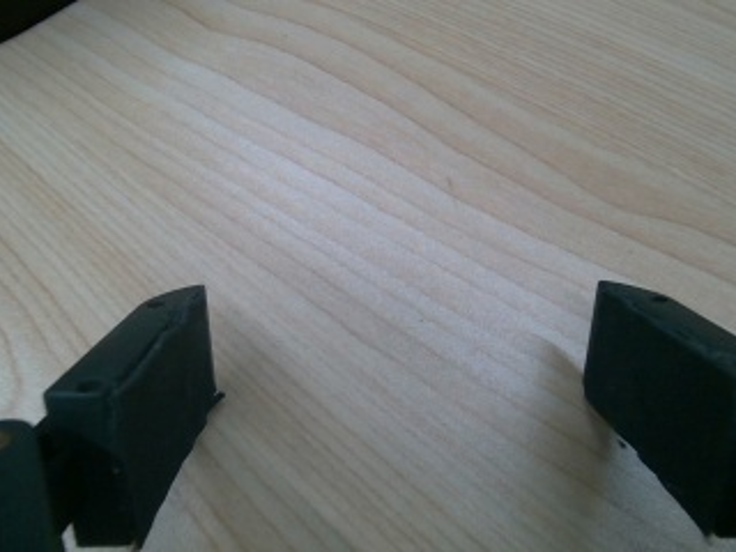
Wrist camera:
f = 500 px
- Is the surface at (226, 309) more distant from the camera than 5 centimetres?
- Yes.
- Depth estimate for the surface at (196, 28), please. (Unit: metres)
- Roughly 0.158 metres.
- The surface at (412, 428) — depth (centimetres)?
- Maybe 10.0 centimetres.
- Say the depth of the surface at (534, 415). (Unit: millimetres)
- Close to 102 millimetres.
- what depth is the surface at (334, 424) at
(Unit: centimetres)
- Around 10.0 centimetres.
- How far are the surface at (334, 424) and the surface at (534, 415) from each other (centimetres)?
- ~4.0 centimetres
